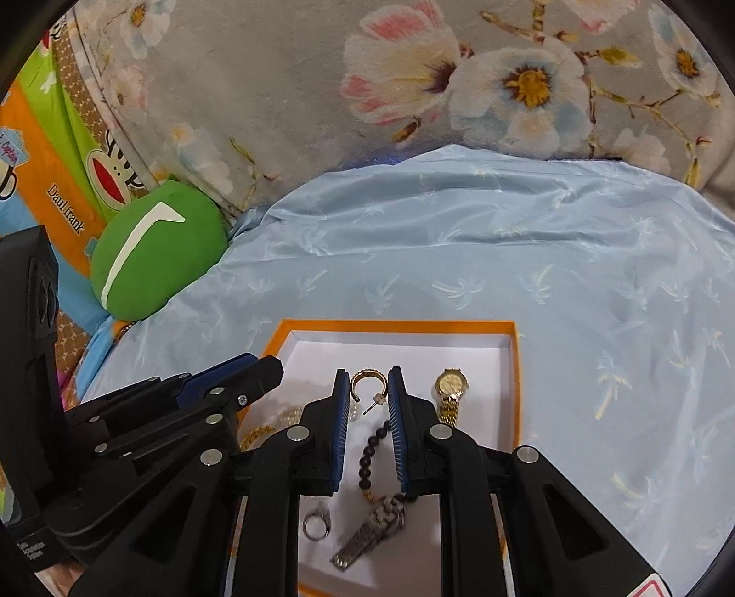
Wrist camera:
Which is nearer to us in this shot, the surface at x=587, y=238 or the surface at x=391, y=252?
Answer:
the surface at x=587, y=238
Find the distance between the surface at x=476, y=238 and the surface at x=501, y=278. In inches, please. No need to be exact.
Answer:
3 in
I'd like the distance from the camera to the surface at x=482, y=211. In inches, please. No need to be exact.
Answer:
12 in
